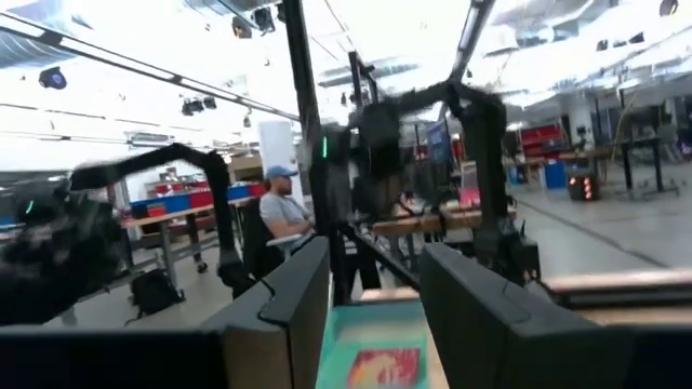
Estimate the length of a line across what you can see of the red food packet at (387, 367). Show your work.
Real size ≈ 10.4 cm
Edges: (351, 369), (417, 367)
Apparent size = sqrt((417 - 351)^2 + (369 - 367)^2) = 66 px
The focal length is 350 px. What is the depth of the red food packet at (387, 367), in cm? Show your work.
Distance = focal length * real size / apparent size = 350 * 10.4 / 66 = 55.2 cm
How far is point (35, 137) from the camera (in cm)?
398.7
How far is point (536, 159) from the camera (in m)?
5.61
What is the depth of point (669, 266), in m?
2.82
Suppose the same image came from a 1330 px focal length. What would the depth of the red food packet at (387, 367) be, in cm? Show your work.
Distance = focal length * real size / apparent size = 1330 * 10.4 / 66 = 209.6 cm
